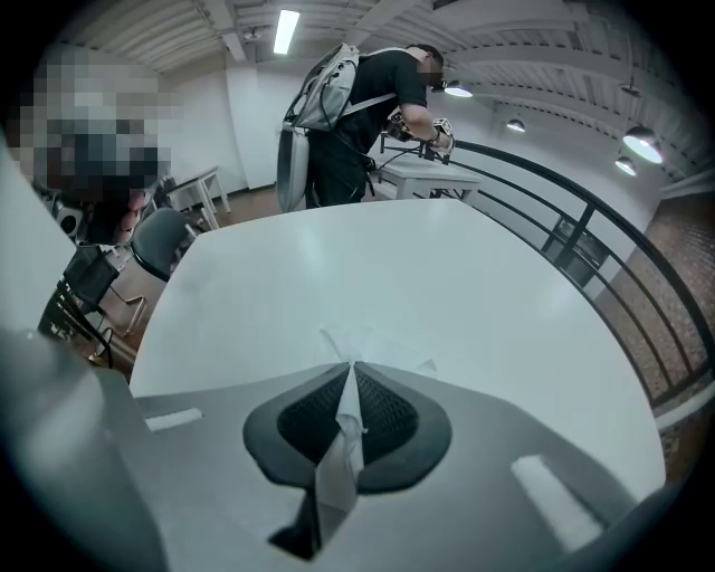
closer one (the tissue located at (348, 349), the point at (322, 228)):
the tissue located at (348, 349)
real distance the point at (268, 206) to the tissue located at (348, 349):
3.101 m
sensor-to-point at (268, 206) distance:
2.502 m
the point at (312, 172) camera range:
0.696 m
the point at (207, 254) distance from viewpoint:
0.203 m
